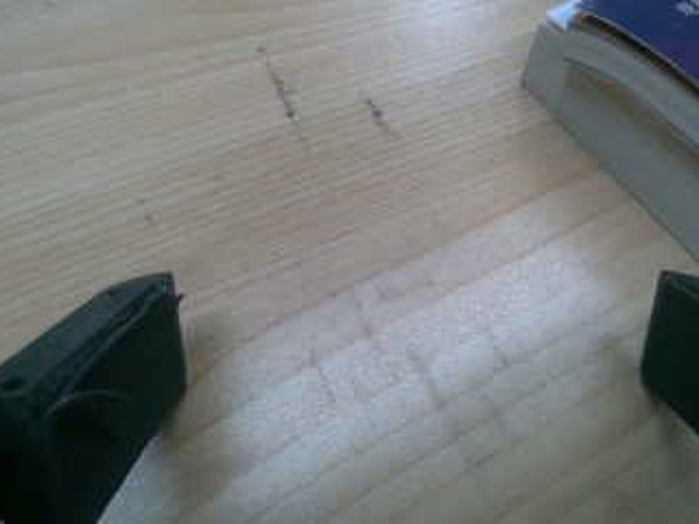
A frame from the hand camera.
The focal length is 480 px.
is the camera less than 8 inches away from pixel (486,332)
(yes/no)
Yes
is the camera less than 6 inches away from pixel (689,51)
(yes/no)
Yes
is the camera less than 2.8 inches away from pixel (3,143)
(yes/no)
No
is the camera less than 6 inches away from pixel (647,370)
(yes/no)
Yes
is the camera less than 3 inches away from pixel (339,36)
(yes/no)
No
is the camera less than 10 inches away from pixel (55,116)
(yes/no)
Yes
